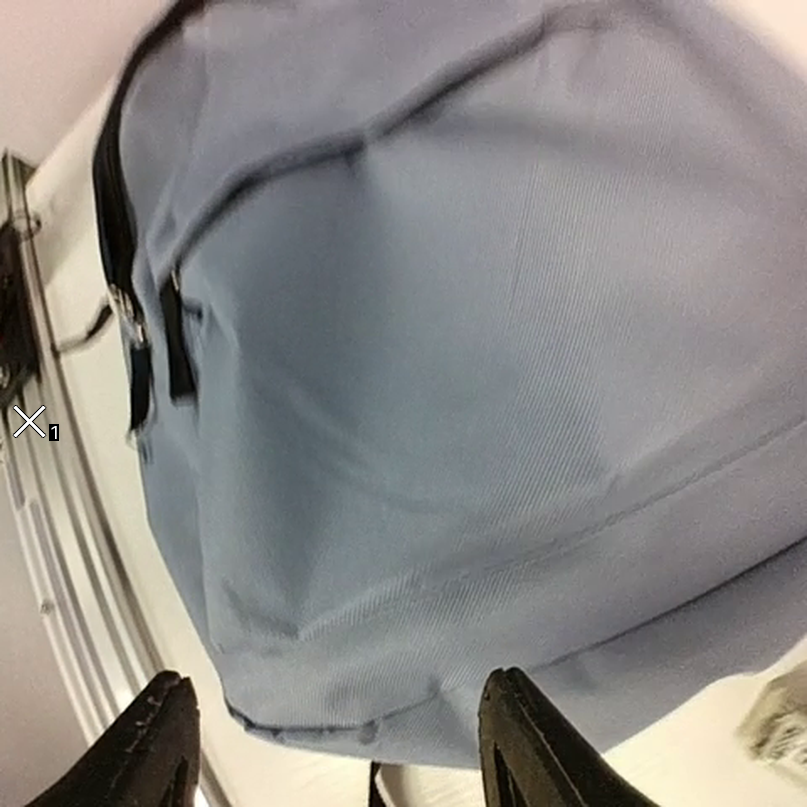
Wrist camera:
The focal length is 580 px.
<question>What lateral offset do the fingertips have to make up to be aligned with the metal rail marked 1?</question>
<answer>left: 255 mm</answer>
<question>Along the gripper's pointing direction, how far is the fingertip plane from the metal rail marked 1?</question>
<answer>about 309 mm</answer>
